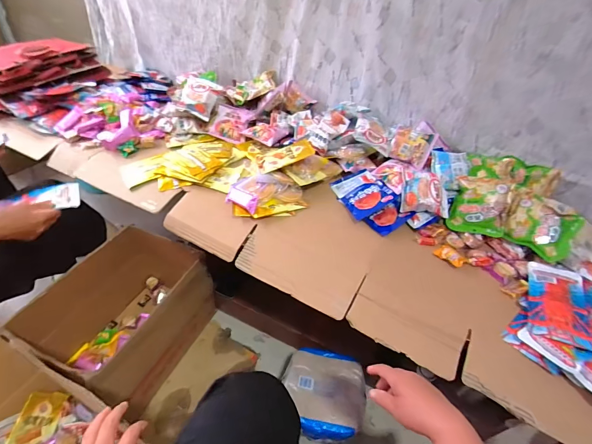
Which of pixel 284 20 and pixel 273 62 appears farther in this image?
pixel 273 62

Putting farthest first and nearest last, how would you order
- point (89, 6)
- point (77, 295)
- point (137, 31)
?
point (89, 6)
point (137, 31)
point (77, 295)

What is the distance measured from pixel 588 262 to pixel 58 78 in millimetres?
1638

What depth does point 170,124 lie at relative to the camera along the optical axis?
39.44 inches

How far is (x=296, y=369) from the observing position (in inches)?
33.05

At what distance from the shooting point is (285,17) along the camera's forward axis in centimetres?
96.8

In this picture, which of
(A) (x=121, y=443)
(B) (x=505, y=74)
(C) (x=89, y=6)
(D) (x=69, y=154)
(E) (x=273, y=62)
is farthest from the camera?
(C) (x=89, y=6)

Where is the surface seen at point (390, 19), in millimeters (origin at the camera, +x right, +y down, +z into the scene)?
(249, -534, 840)

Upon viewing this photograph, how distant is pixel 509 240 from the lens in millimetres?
753

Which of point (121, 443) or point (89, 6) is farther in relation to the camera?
point (89, 6)

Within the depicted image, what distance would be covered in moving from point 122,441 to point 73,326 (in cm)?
56.0

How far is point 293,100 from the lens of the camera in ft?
3.474

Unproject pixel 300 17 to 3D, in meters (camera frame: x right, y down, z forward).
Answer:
(0.013, -0.611, 0.946)

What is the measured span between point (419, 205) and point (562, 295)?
13.12 inches

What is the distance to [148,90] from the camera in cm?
119.6

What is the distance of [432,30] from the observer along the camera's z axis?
0.813 metres

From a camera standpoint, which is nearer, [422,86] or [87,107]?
[422,86]

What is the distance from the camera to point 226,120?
1.009 meters

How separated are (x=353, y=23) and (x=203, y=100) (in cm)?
49.5

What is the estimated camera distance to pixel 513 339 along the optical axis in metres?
0.605

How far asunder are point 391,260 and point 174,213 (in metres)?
0.542

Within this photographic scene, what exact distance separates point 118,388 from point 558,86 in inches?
48.92

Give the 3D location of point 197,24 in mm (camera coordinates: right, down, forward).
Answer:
(-340, -680, 1095)
